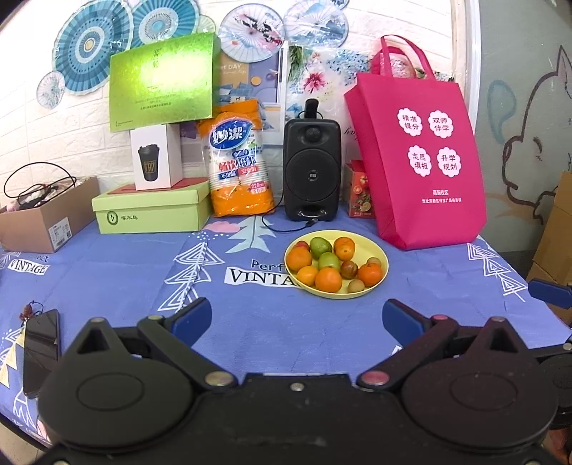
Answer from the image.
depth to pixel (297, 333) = 13.3 inches
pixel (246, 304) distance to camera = 14.9 inches
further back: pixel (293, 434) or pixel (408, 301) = pixel (408, 301)
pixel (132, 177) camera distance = 25.4 inches
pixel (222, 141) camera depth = 22.1 inches
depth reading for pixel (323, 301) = 15.7 inches
